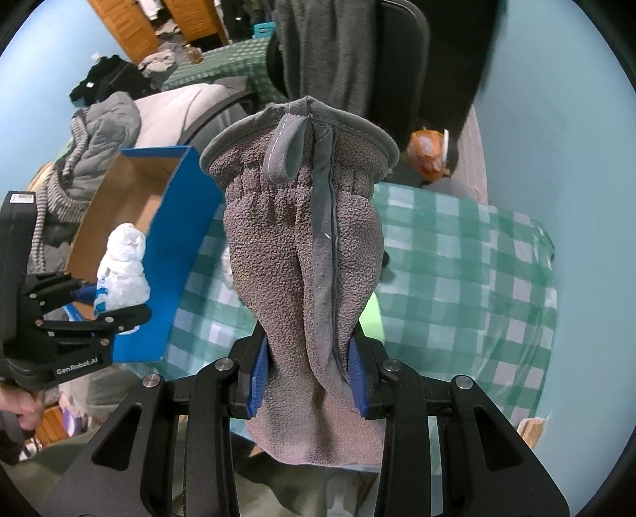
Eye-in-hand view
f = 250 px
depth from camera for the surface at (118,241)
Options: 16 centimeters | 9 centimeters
16 centimeters

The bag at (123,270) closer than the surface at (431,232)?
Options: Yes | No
Yes

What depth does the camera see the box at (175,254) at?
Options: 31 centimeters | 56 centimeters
31 centimeters

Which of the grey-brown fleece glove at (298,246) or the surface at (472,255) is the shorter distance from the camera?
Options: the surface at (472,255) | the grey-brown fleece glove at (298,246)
the grey-brown fleece glove at (298,246)

